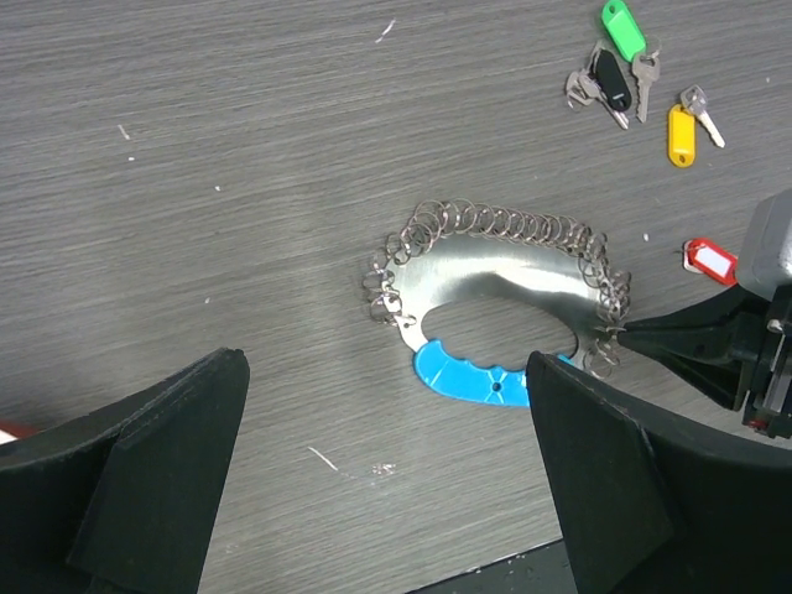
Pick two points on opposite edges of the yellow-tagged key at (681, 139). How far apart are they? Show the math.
True size ≈ 4.7 cm
Edges: (681, 105), (681, 166)
Size in pixels = 166 - 105 = 61 px
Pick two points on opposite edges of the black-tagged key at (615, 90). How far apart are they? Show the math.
True size ≈ 4.5 cm
Edges: (597, 54), (625, 110)
Size in pixels = √((625 - 597)² + (110 - 54)²) = 63 px
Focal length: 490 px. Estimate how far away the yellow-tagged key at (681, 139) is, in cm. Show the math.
Depth = focal length × true size / size in pixels = 490 × 4.7 / 61 = 37.8 cm
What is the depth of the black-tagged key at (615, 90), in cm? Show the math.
Depth = focal length × true size / size in pixels = 490 × 4.5 / 63 = 35.0 cm
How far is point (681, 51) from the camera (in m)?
0.371
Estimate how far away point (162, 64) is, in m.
0.309
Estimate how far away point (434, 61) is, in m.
0.339
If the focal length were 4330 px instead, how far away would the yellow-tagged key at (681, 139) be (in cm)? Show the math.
Depth = focal length × true size / size in pixels = 4330 × 4.7 / 61 = 333.6 cm
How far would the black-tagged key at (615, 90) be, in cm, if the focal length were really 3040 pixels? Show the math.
Depth = focal length × true size / size in pixels = 3040 × 4.5 / 63 = 217.1 cm
